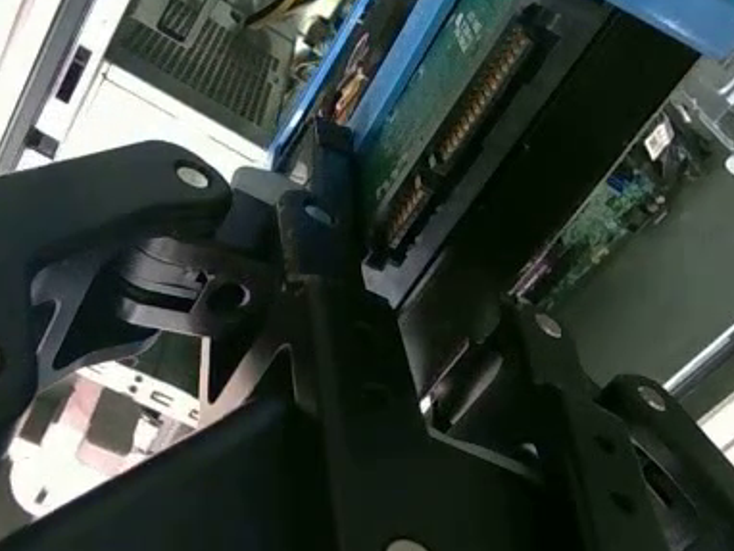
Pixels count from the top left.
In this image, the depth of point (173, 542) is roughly 6.5 centimetres.
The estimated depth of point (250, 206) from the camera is 11.8 centimetres.
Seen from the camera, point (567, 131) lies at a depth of 11.8 centimetres.
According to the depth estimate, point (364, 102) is 16.2 centimetres from the camera.
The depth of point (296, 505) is 7.4 centimetres.
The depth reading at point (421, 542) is 6.8 centimetres.
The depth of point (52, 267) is 8.5 centimetres.
